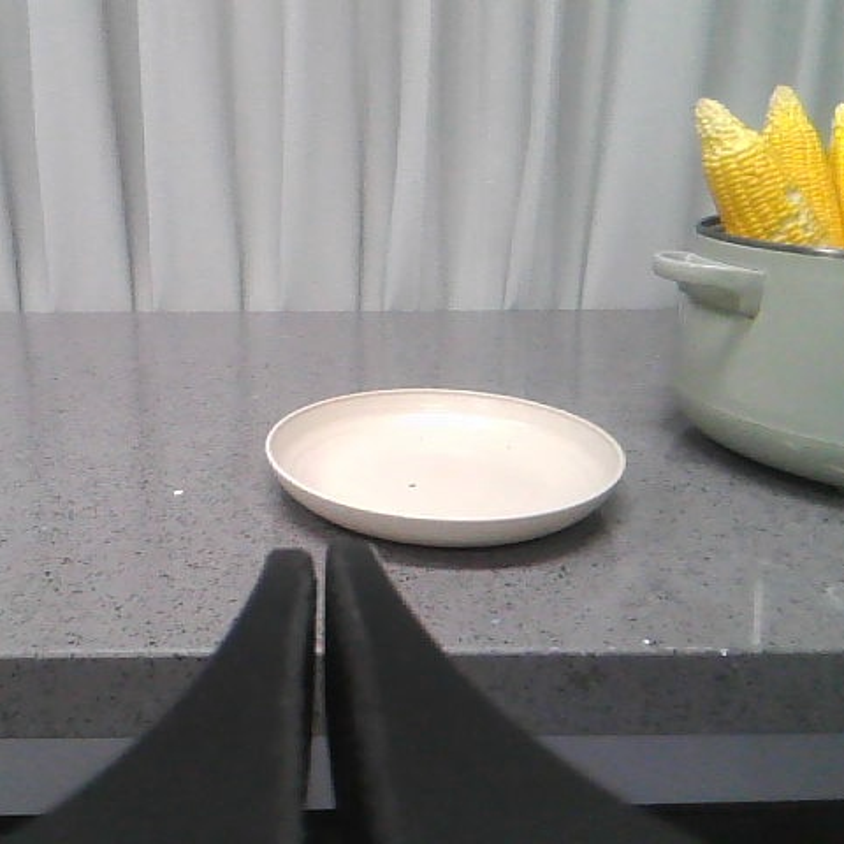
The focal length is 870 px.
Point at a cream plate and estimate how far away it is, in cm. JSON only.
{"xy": [424, 466], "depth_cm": 50.2}
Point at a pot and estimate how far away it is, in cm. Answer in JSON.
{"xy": [786, 368], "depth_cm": 46.1}
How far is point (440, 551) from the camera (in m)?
0.42
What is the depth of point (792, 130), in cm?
57.3
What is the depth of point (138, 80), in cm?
88.8
